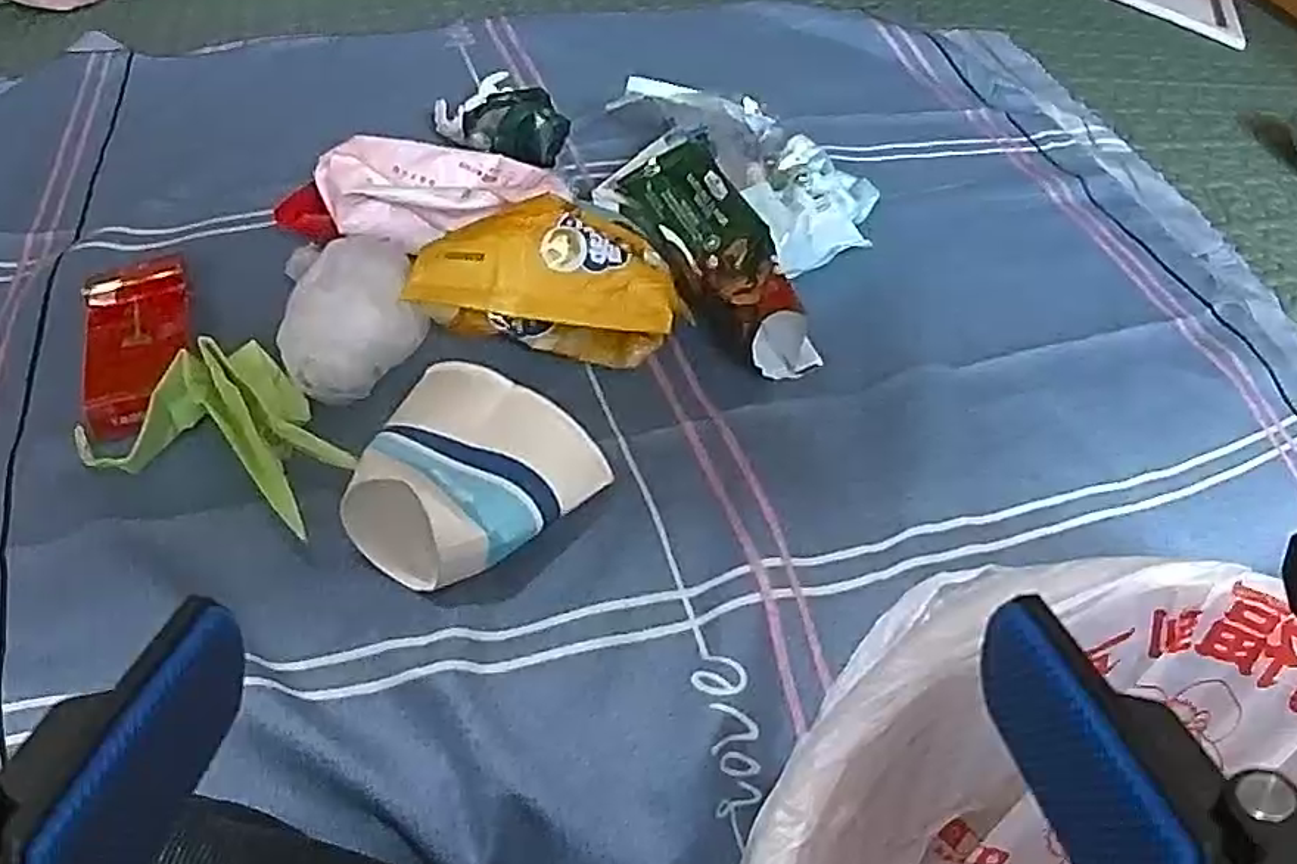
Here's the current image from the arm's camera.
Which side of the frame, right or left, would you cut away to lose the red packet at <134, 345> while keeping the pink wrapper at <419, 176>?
Left.
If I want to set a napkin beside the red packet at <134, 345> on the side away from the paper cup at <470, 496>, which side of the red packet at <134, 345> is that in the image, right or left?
Left.
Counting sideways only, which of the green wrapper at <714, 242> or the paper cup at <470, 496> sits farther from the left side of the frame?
The green wrapper.
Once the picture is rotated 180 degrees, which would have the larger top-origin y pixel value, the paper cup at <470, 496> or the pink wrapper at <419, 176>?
The pink wrapper.
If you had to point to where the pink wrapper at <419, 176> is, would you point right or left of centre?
Left.
